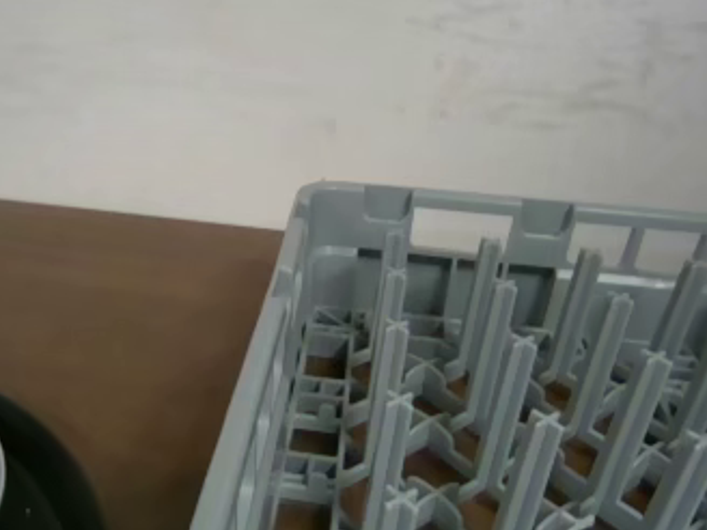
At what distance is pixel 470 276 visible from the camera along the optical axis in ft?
1.551

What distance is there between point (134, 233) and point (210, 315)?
0.159 meters

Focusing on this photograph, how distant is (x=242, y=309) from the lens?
50.5 cm

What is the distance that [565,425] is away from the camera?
397 millimetres

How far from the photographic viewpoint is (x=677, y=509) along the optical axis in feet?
0.904

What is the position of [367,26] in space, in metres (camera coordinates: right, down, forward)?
(0.008, -0.184, 0.564)

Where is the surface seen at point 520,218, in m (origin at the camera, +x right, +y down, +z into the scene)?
(0.099, -0.028, 0.457)

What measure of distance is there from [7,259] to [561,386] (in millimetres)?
419

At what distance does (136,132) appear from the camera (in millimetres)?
608

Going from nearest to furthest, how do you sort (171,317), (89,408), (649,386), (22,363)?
1. (649,386)
2. (89,408)
3. (22,363)
4. (171,317)

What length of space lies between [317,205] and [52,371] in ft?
0.638

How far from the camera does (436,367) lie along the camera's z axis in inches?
16.80

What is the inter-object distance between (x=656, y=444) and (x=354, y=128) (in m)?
0.334

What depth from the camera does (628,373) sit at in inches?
17.33

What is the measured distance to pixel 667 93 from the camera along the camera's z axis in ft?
1.888

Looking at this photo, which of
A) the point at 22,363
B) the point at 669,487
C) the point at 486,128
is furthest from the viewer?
the point at 486,128

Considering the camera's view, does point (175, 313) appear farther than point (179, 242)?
No

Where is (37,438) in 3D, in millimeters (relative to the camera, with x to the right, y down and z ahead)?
(-154, 85, 319)

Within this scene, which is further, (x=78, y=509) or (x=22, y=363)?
(x=22, y=363)

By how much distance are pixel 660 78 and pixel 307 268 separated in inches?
12.73

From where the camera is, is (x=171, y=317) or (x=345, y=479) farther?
(x=171, y=317)

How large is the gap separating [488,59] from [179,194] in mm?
281

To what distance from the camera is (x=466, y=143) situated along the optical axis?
59.7 cm
